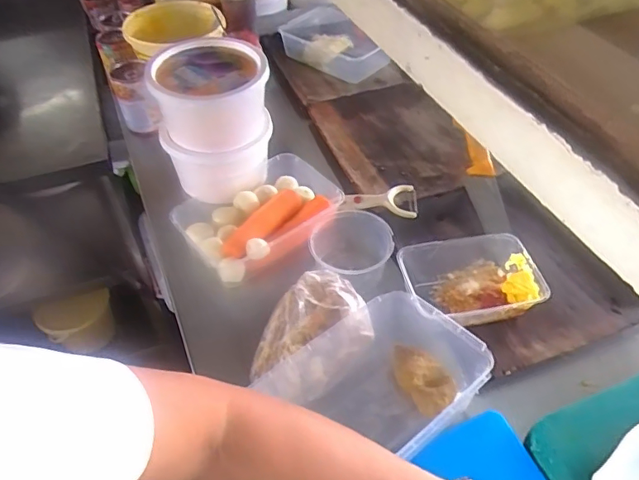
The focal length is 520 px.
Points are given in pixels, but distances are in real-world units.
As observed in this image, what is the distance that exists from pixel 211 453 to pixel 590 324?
1.766 feet

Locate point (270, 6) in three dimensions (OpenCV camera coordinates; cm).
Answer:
(-10.7, -51.4, 115.1)

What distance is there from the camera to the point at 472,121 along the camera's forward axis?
0.20 metres

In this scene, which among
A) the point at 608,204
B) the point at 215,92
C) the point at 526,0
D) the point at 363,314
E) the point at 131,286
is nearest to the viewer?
the point at 608,204

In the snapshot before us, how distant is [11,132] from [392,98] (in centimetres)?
71.7

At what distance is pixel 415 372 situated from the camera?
601 millimetres

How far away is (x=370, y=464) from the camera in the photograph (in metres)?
0.39

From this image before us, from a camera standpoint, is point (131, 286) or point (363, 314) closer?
point (363, 314)

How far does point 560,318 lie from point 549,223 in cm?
21.7

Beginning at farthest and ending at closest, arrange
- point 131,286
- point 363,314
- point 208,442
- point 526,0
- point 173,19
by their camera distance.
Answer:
point 131,286 > point 173,19 > point 363,314 > point 208,442 > point 526,0

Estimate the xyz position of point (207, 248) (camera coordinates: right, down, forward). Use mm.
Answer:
(-158, 12, 735)

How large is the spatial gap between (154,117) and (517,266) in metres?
0.66

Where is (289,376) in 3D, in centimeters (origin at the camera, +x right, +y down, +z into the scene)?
(-3.3, 15.1, 58.0)

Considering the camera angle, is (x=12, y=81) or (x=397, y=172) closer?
(x=397, y=172)

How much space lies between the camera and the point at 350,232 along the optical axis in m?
0.76

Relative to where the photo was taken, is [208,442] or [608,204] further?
[208,442]

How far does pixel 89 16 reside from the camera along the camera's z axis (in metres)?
1.20

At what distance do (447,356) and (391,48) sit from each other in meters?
0.53

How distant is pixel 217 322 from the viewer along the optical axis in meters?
0.74

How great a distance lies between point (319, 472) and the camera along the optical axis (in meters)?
0.38

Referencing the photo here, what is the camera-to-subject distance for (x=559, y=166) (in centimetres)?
16.5

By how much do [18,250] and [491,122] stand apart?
45.67 inches

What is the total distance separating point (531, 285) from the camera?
667 mm
